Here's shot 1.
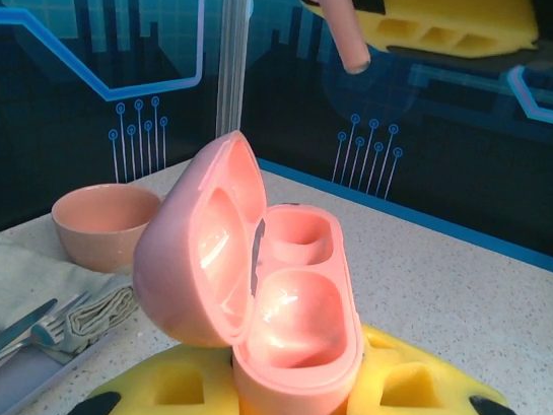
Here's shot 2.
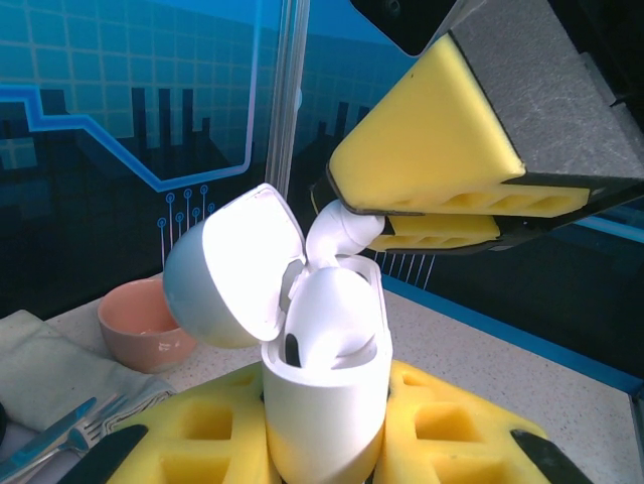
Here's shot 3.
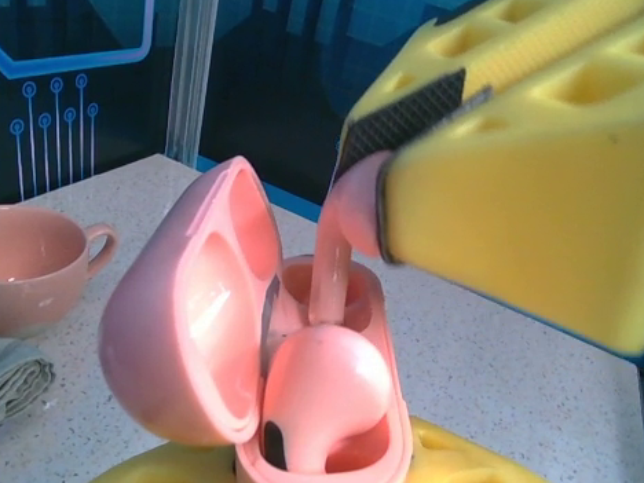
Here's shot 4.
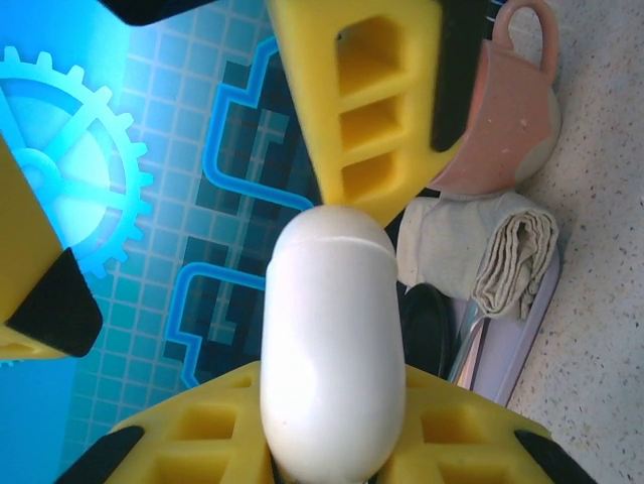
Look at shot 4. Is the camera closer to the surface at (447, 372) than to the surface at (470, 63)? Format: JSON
{"answer": false}
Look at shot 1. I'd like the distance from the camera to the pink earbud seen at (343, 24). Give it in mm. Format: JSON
{"answer_mm": 87}
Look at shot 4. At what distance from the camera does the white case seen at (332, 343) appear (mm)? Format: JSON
{"answer_mm": 56}
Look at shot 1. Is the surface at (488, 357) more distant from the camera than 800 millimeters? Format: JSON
{"answer": false}
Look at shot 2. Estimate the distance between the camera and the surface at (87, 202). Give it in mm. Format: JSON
{"answer_mm": 524}
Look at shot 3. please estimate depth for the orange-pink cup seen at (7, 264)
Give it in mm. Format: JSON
{"answer_mm": 465}
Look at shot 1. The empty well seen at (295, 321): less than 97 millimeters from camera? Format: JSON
{"answer": true}
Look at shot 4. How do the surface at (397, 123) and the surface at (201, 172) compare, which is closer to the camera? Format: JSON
{"answer": "surface at (397, 123)"}
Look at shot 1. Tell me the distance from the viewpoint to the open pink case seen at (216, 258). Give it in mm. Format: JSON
{"answer_mm": 69}
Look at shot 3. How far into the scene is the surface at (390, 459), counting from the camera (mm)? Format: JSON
{"answer_mm": 61}
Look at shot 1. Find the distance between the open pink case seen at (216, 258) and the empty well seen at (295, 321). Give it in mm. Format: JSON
{"answer_mm": 19}
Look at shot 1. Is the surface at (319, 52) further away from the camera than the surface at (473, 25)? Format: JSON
{"answer": true}
